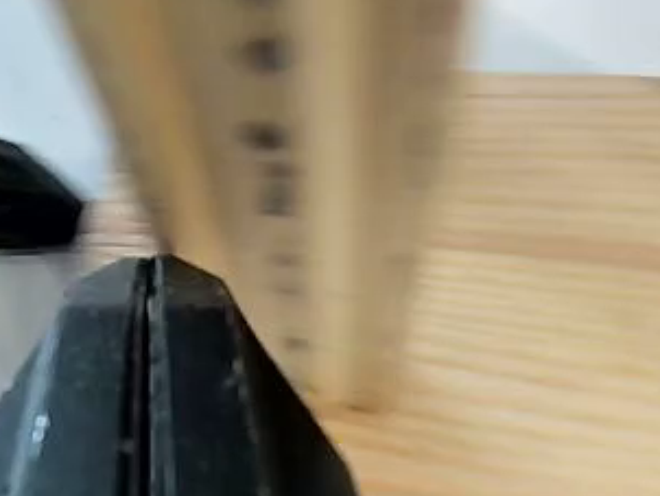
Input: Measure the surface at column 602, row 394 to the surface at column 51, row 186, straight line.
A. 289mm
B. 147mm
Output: B.
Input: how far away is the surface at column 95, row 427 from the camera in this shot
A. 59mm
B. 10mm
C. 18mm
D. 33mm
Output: A.
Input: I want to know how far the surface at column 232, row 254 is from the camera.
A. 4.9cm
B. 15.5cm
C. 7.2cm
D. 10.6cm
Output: D.
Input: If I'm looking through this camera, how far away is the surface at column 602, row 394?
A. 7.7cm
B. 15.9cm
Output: B.
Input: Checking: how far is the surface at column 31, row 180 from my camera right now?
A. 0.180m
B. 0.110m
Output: A.
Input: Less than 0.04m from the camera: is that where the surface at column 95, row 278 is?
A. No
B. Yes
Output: A.
